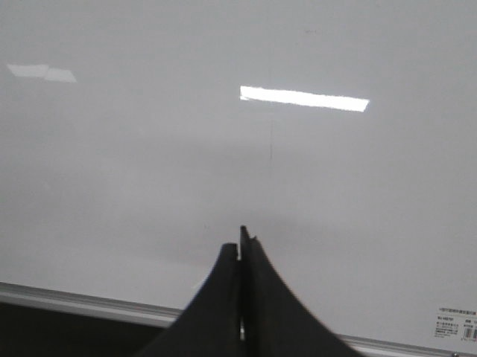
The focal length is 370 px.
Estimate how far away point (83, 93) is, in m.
0.321
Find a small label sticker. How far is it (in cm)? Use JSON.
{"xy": [456, 327], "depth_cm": 33.1}
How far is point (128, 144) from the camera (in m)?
0.324
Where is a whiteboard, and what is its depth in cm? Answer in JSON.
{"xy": [150, 164], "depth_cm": 32.5}
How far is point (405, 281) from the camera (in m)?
0.326
